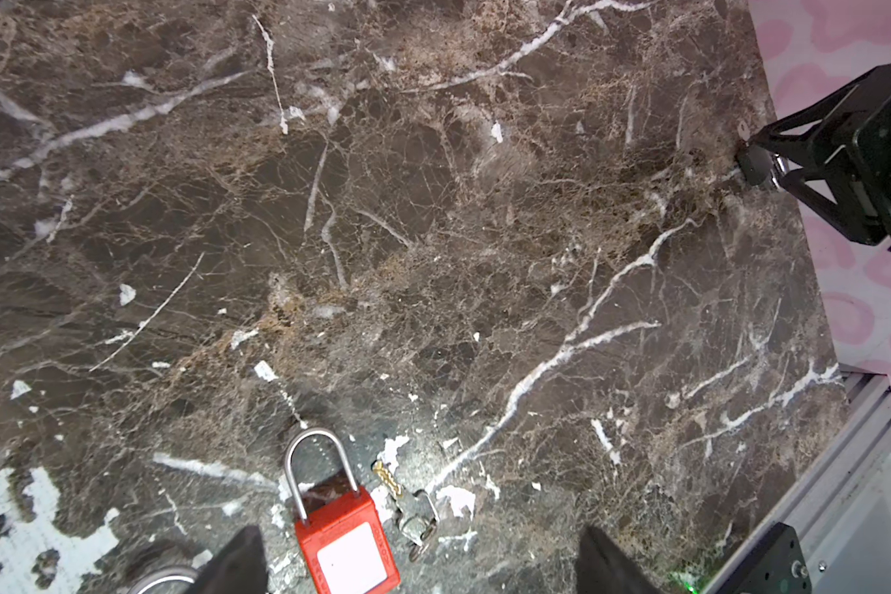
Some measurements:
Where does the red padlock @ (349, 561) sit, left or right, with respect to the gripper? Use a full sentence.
To line up with the red padlock @ (349, 561), the gripper must shift left.
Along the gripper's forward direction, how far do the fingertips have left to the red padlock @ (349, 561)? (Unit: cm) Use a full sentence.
Only counting the approach direction, the red padlock @ (349, 561) is forward of the fingertip plane by 7.7 centimeters.
